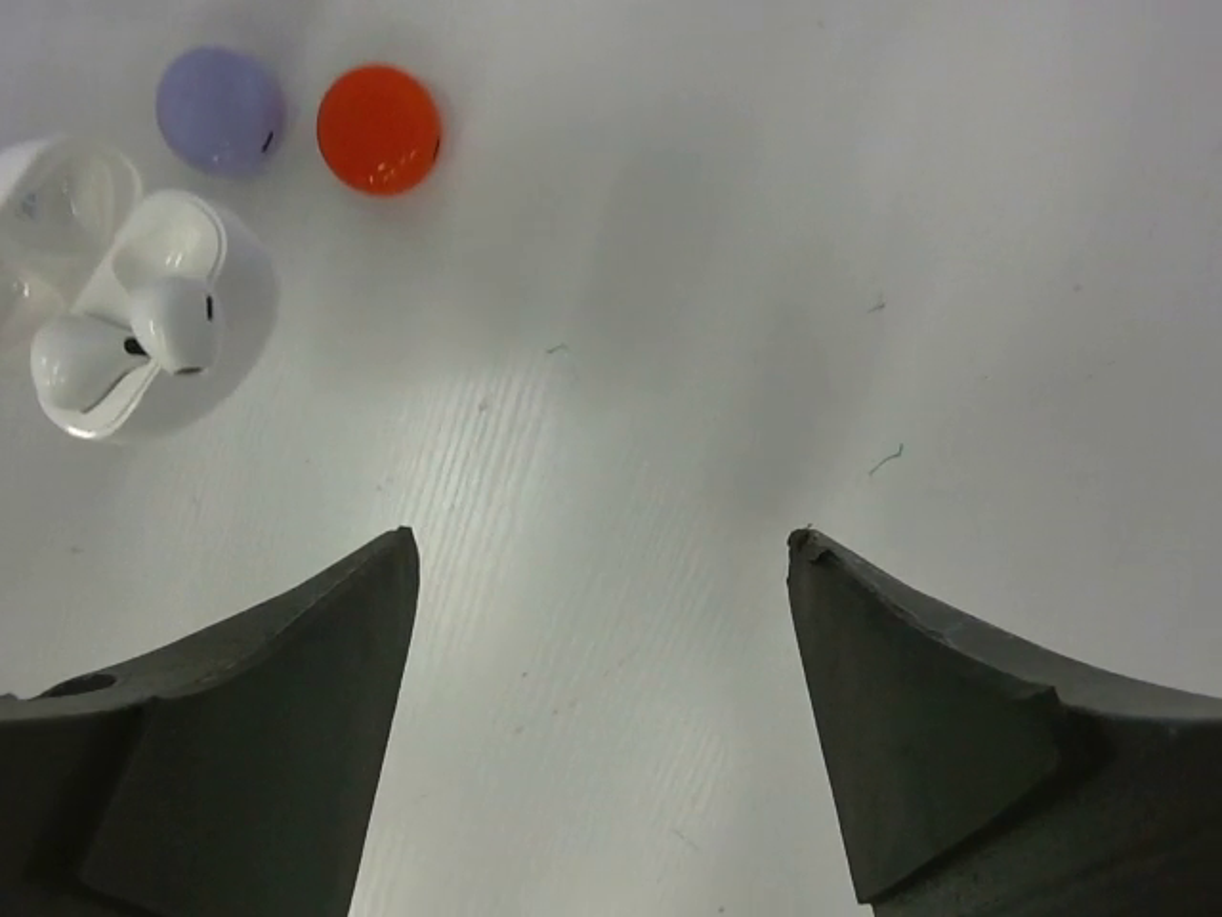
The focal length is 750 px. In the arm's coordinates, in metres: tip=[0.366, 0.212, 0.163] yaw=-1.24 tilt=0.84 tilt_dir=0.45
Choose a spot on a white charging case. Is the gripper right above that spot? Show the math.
White charging case: at (83, 234)
Going straight down, the gripper lands at: (657, 481)
Offset right in the image ~ -0.084 m
Offset up in the image ~ 0.057 m
Image right, in the arm's axes = (cos(yaw), sin(yaw)) = (cos(-1.24), sin(-1.24)) = (0.325, -0.946)
Image up, in the arm's axes = (-sin(yaw), cos(yaw)) = (0.946, 0.325)
Move = offset right * image right + offset up * image up = -0.084 * (0.325, -0.946) + 0.057 * (0.946, 0.325) = (0.027, 0.098) m
Goal = tip + move = (0.366, 0.212) + (0.027, 0.098) = (0.393, 0.310) m
Length of the move = sqrt(0.027**2 + 0.098**2) = 0.102 m
Lined up (within 0.02 m)? 0.102 >= 0.02, so no
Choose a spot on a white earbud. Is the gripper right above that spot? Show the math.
White earbud: at (83, 354)
Going straight down, the gripper lands at: (657, 481)
Offset right in the image ~ -0.083 m
Offset up in the image ~ 0.037 m
Image right, in the arm's axes = (cos(yaw), sin(yaw)) = (cos(-1.24), sin(-1.24)) = (0.325, -0.946)
Image up, in the arm's axes = (-sin(yaw), cos(yaw)) = (0.946, 0.325)
Move = offset right * image right + offset up * image up = -0.083 * (0.325, -0.946) + 0.037 * (0.946, 0.325) = (0.008, 0.091) m
Goal = tip + move = (0.366, 0.212) + (0.008, 0.091) = (0.374, 0.303) m
Length of the move = sqrt(0.008**2 + 0.091**2) = 0.091 m
Lined up (within 0.02 m)? 0.091 >= 0.02, so no
